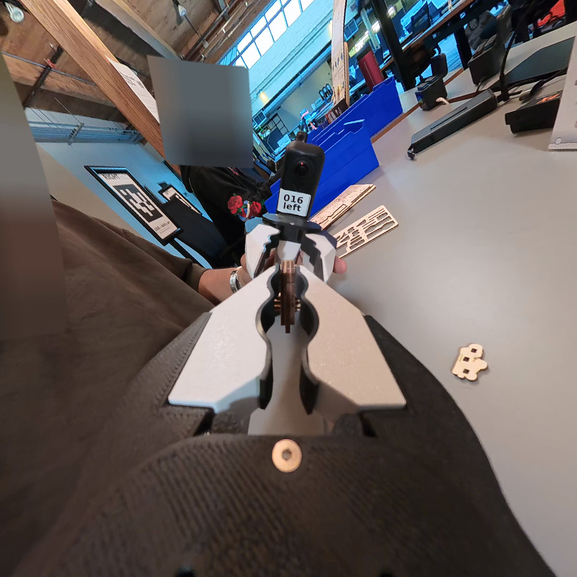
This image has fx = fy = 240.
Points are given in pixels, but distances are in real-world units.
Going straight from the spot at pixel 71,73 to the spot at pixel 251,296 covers 530.6 centimeters.
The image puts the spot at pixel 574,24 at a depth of 43.7 centimeters.
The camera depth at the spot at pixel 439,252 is 25.2 centimeters.
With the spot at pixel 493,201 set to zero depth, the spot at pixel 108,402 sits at -4.7 centimeters.
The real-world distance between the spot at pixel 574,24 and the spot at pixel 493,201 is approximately 52.3 centimeters.
